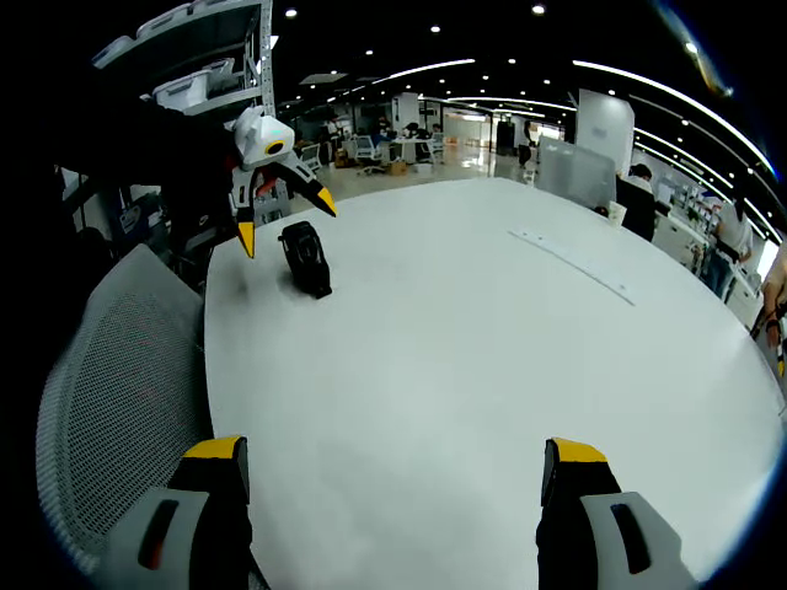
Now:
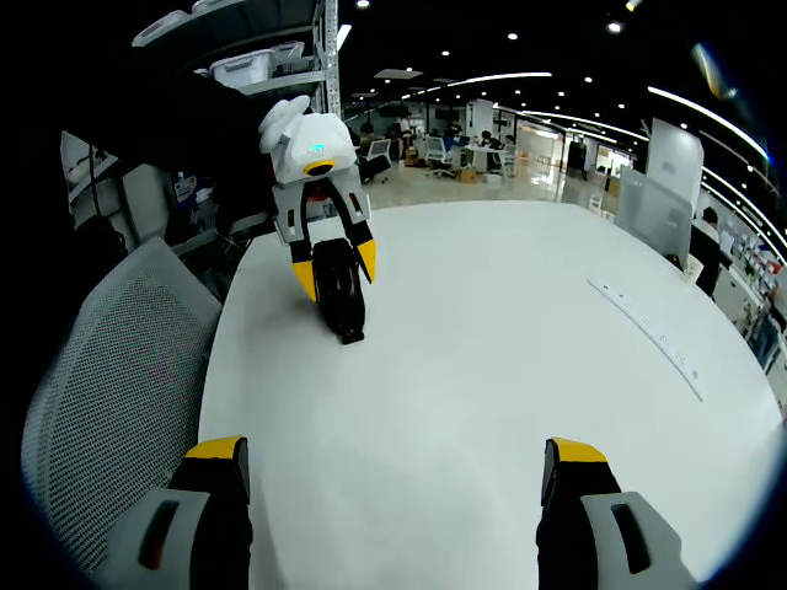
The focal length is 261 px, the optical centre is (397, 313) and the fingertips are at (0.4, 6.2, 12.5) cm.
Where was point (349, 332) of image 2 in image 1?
[320, 289]
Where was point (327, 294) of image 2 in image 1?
[299, 262]
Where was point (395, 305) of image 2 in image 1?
[352, 288]
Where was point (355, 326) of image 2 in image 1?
[324, 286]
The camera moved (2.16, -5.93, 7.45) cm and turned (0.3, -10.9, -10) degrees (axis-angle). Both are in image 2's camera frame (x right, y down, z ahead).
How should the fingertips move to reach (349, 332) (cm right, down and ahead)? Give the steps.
Same point in image 1: (320, 289)
Lens distortion: small
Without the rotation = (320, 289) rotated by (-0.3, 10.9, 10) degrees = (376, 283)
Disparity in y = 283 - 332 = -49 px
Pixels from centre = 283 - 313 = -30 px
Depth = (focal length × move down - pixels from centre × move ahead) / disparity = (261 × (-5.93) - (-30) × 7.45) / (-49) = (-1547.73 - (-223.5)) / (-49) = -1324.23 / (-49) = 27.0 cm
Right of the camera = (x - centre x) × depth / focal length = (349 - 397) × 27.0 / 261 = -5.0 cm
Down from the camera = (y - centre y) × depth / focal length = (332 - 313) × 27.0 / 261 = 2.0 cm
Offset = (right, down, depth) - fingertips = (-5.0, 2.0, 27.0) - (0.4, 6.2, 12.5) = (-5.4, -4.2, 14.5) cm
Between the fingers? no
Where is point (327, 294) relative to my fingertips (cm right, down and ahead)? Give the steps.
Same point in image 1: (299, 262)
Lens distortion: too large to triangulate
Estimated depth ≈ 26.3 cm
Right of the camera ≈ -7.2 cm
Down from the camera ≈ -2.0 cm
Offset = (right, down, depth) - fingertips = (-7.2, -2.0, 26.3) - (0.4, 6.2, 12.5) = (-7.6, -8.2, 13.8) cm
Between the fingers? no
